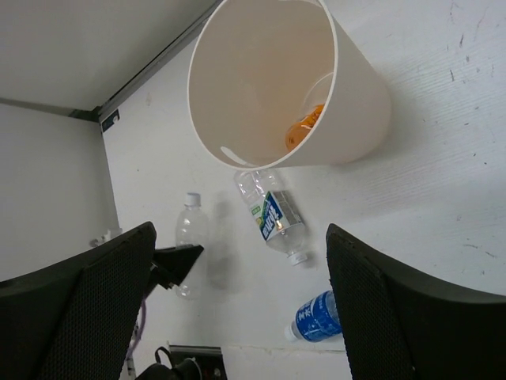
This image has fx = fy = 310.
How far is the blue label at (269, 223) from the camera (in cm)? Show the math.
Actual size ≈ 6.8 cm
Edges: (267, 238), (275, 200)
Size in pixels = √((275 − 267)² + (238 − 200)²) = 39 px
Distance = focal length × actual size ÷ size in pixels = 310 × 6.8 ÷ 39 = 54.1 cm
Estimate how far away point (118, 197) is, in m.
0.96
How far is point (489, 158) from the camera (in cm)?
39.5
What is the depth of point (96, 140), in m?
1.06
